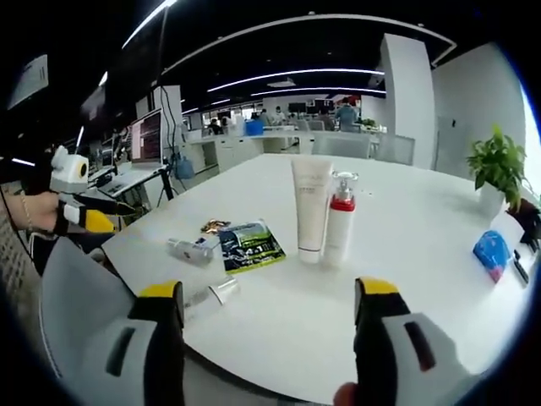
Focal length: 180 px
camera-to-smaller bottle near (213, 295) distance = 225 mm.
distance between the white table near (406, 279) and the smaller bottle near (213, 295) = 325 mm.
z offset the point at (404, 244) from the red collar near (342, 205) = 64 mm.
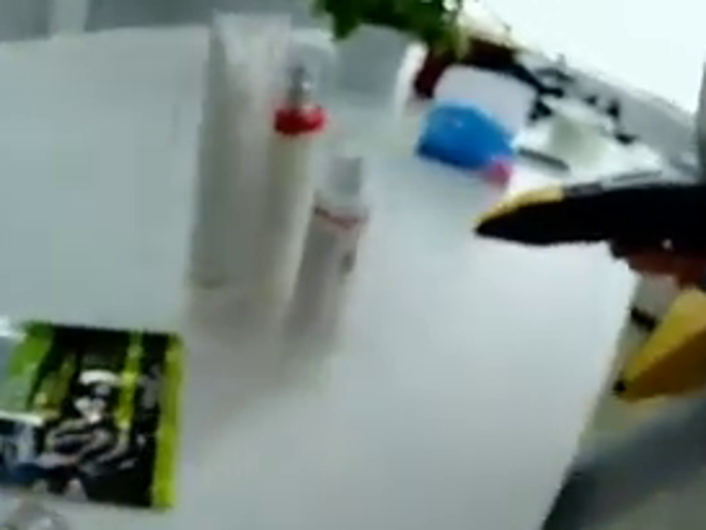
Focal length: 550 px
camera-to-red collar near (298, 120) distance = 316 mm.
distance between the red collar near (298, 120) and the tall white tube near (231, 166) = 58 mm.
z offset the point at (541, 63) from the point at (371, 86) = 478 mm.
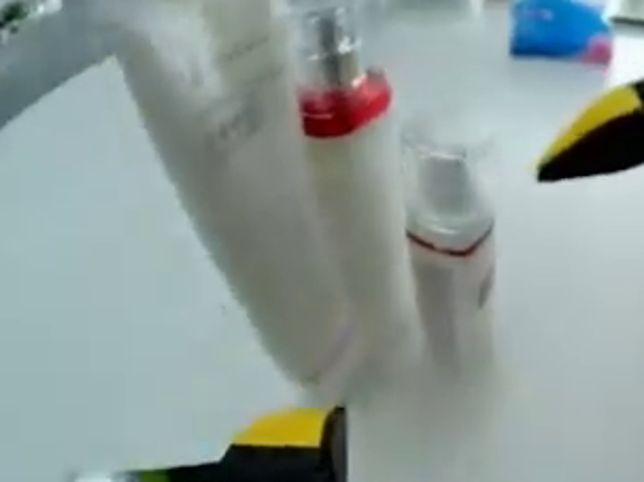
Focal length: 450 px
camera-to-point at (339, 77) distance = 154 mm.
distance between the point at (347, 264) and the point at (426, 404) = 76 mm.
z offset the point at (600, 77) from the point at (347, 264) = 226 mm.
